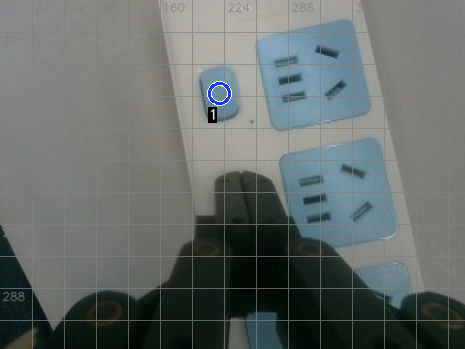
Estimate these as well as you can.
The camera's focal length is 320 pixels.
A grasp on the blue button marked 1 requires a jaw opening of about 1.2 centimetres.
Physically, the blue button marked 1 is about 1.8 centimetres in length.
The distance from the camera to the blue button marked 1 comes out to 10.9 centimetres.
